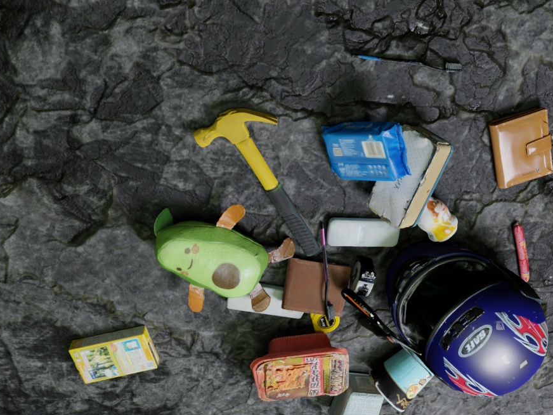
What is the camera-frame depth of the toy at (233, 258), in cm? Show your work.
Edges: (155, 250), (295, 250)
Physical span parallel to the image plane ≈ 24.5 cm
Span in the image = 295 − 155 = 140 px
Focal length ≈ 580 px
Depth = focal length × physical span / span in the image = 580 × 24.5 / 140 = 101.5 cm
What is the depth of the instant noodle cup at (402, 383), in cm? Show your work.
Edges: (382, 395), (423, 361)
Physical span parallel to the image plane ≈ 11.1 cm
Span in the image = √((423 − 382)² + (395 − 361)²) = 53 px
Depth = focal length × physical span / span in the image = 580 × 11.1 / 53 = 121.5 cm
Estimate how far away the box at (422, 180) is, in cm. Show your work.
Edges: (430, 131), (387, 222)
Physical span parallel to the image plane ≈ 17.3 cm
Span in the image = √((430 − 387)² + (222 − 131)²) = 101 px
Depth = focal length × physical span / span in the image = 580 × 17.3 / 101 = 99.3 cm
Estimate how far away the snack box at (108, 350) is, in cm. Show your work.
Edges: (74, 363), (154, 345)
Physical span parallel to the image plane ≈ 15.6 cm
Span in the image = √((154 − 74)² + (363 − 345)²) = 82 px
Depth = focal length × physical span / span in the image = 580 × 15.6 / 82 = 110.3 cm
